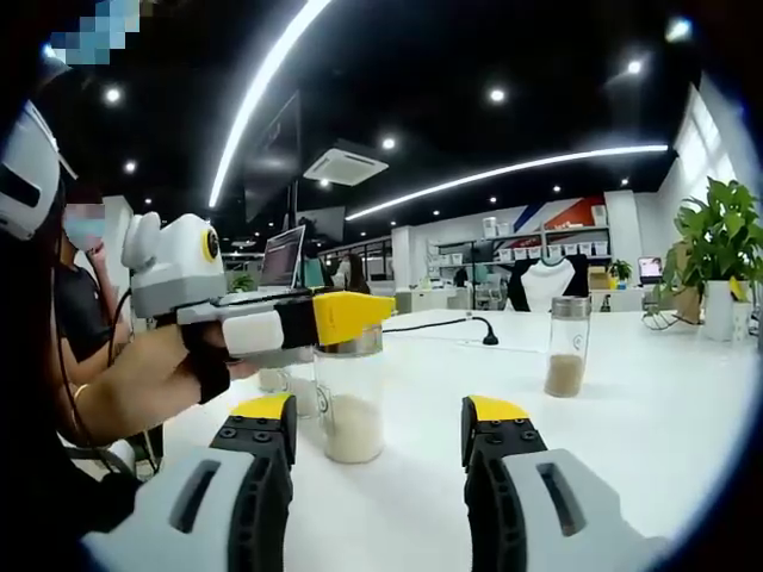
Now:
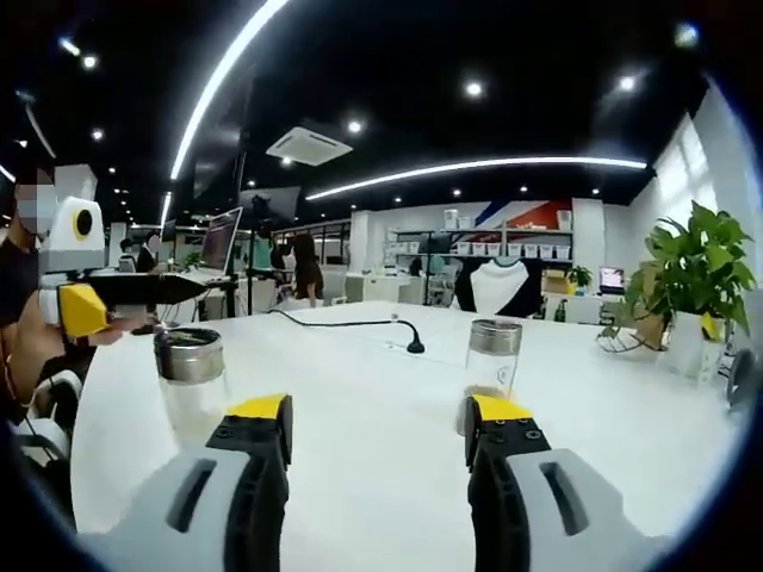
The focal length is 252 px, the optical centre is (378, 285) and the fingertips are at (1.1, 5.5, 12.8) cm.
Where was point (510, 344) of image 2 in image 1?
[583, 310]
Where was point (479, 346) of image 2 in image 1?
[559, 314]
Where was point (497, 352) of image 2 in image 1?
[573, 317]
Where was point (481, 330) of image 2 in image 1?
[561, 302]
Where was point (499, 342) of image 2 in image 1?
[574, 309]
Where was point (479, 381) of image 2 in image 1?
[560, 350]
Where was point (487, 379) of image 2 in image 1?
[564, 347]
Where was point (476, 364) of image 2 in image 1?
[556, 333]
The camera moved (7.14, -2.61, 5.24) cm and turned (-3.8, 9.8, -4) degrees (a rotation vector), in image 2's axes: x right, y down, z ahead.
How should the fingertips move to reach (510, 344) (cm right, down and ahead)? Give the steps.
In image 1: (583, 310)
Lens distortion: too large to triangulate
Depth ~ 20.5 cm
Right of the camera ~ 12.2 cm
Down from the camera ~ 5.5 cm
Offset = (right, down, depth) - fingertips = (12.2, 5.5, 20.5) - (1.1, 5.5, 12.8) = (11.1, 0.0, 7.7) cm
Between the fingers? no
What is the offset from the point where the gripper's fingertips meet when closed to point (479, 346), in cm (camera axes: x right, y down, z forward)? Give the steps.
In image 1: (559, 314)
Lens distortion: too large to triangulate
Depth ~ 21.8 cm
Right of the camera ~ 9.5 cm
Down from the camera ~ 5.7 cm
Offset = (right, down, depth) - fingertips = (9.5, 5.7, 21.8) - (1.1, 5.5, 12.8) = (8.4, 0.2, 9.0) cm
Between the fingers? no
